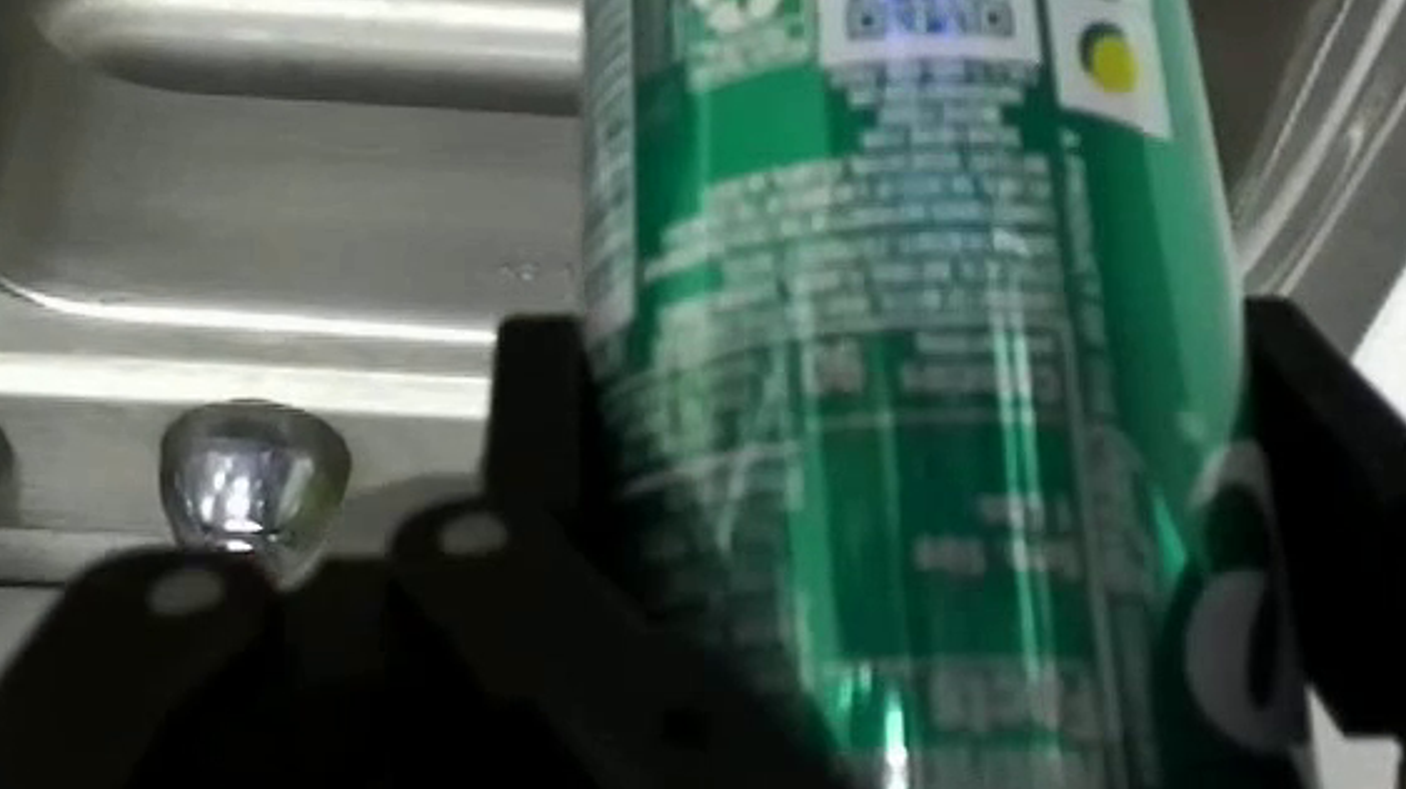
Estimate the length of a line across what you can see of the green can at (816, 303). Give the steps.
True span ≈ 5.2 cm
Edges: (588, 312), (1239, 289)
Span in pixels = √((1239 − 588)² + (312 − 289)²) = 651 px
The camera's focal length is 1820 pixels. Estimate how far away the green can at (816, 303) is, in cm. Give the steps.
Distance from the camera = focal length × true span / span in pixels = 1820 × 5.2 / 651 = 14.5 cm
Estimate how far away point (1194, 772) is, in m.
0.127
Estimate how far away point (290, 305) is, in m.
0.535
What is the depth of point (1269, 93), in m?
0.471
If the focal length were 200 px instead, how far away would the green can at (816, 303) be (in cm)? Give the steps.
Distance from the camera = focal length × true span / span in pixels = 200 × 5.2 / 651 = 1.6 cm
